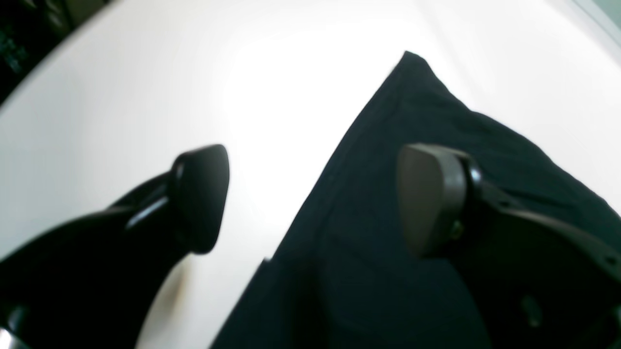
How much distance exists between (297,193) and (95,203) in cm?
15.2

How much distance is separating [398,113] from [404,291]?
0.169 m

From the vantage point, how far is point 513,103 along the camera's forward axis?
0.296m

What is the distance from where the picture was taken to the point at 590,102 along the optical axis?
1.041 feet

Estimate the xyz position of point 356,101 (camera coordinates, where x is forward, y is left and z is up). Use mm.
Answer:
(263, -40, 76)

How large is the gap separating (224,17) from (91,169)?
19.2 cm

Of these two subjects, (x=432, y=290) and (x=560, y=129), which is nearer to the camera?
(x=432, y=290)

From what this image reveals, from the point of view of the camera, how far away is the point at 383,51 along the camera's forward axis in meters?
0.291

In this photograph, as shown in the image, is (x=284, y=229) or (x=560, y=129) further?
(x=560, y=129)

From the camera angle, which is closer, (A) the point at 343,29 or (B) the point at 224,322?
(B) the point at 224,322

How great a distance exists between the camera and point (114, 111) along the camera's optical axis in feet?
0.727

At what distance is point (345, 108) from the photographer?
0.848 feet

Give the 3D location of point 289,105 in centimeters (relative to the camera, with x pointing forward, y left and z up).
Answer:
(24.9, 2.4, 6.8)

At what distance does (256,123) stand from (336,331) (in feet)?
0.578

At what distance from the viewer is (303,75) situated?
26.4 centimetres

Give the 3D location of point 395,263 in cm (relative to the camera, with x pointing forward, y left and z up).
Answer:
(18.8, -5.7, -6.2)

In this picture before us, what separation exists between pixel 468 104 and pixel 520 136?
0.060m

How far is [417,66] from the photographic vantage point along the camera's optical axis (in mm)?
291

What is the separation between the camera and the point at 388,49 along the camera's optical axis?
0.293 m

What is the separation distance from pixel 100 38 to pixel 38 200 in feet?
0.514

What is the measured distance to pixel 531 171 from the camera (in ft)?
0.754
